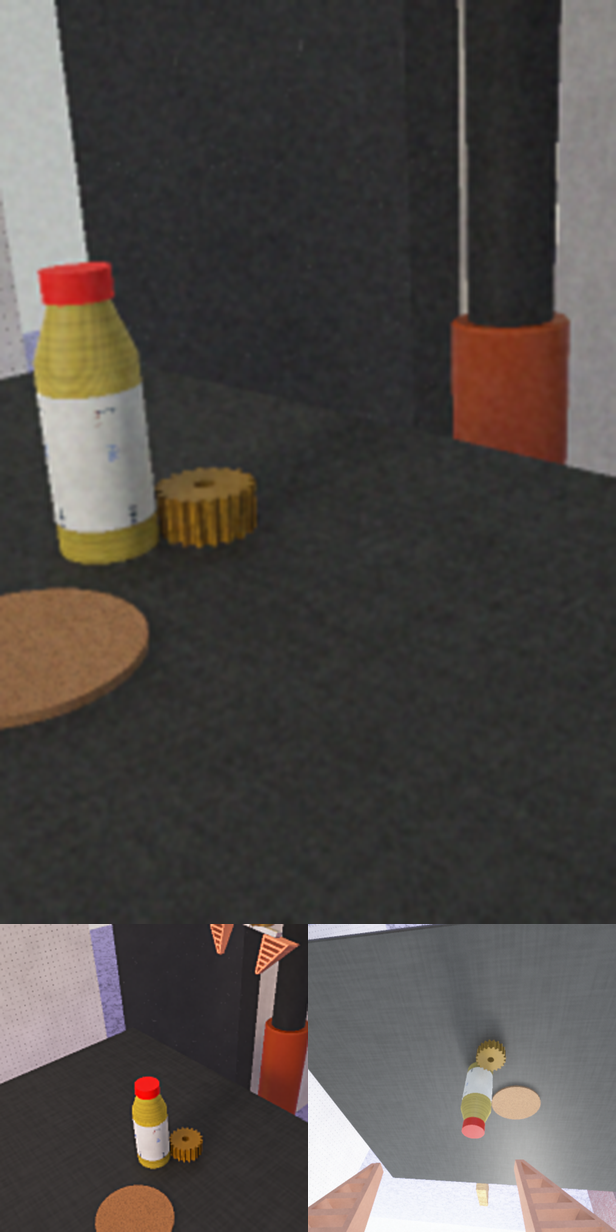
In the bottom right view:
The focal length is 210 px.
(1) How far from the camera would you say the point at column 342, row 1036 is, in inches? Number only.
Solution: 14.3
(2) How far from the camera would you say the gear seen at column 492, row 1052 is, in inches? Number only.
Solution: 12.3
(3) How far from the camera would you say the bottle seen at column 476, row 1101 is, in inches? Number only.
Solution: 11.4
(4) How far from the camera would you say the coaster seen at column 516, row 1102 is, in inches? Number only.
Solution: 15.8
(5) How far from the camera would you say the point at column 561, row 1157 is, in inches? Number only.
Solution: 20.1
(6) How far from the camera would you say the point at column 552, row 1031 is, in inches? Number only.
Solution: 11.8
